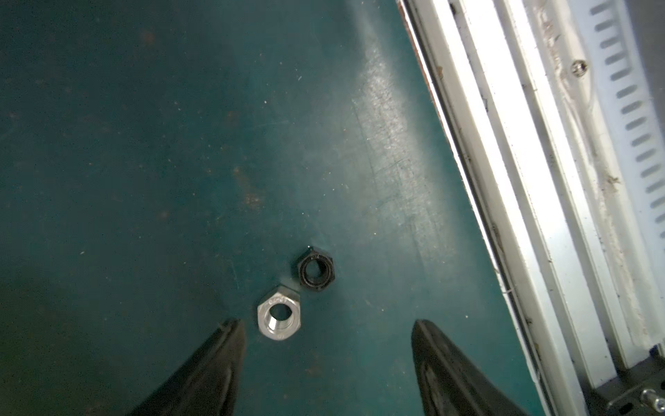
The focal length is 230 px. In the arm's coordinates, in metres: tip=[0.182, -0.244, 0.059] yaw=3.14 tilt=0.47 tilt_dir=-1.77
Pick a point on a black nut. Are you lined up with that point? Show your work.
Black nut: at (316, 269)
Where the gripper would land: (322, 292)
Error right in the picture ≈ -0.003 m
Error up in the picture ≈ 0.011 m
Picture right, in the arm's axes = (cos(yaw), sin(yaw)) = (cos(3.14), sin(3.14)) = (-1.000, 0.002)
Picture up, in the arm's axes = (-sin(yaw), cos(yaw)) = (-0.002, -1.000)
Move = error right · picture right + error up · picture up = -0.003 · (-1.000, 0.002) + 0.011 · (-0.002, -1.000) = (0.003, -0.011) m
New position = tip + move = (0.182, -0.244) + (0.003, -0.011) = (0.185, -0.255) m
Distance to move = √(0.003² + (-0.011)²) = 0.011 m
Lined up (within 0.02 m)? 0.011 < 0.02, so yes
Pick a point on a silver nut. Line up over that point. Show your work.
Silver nut: at (278, 316)
Where the gripper would land: (322, 292)
Error right in the picture ≈ -0.026 m
Error up in the picture ≈ -0.015 m
Picture right, in the arm's axes = (cos(yaw), sin(yaw)) = (cos(3.14), sin(3.14)) = (-1.000, 0.002)
Picture up, in the arm's axes = (-sin(yaw), cos(yaw)) = (-0.002, -1.000)
Move = error right · picture right + error up · picture up = -0.026 · (-1.000, 0.002) + (-0.015) · (-0.002, -1.000) = (0.026, 0.015) m
New position = tip + move = (0.182, -0.244) + (0.026, 0.015) = (0.208, -0.229) m
Distance to move = √(0.026² + 0.015²) = 0.030 m
Lined up before the move (within 0.02 m)? 0.030 ≥ 0.02, so no
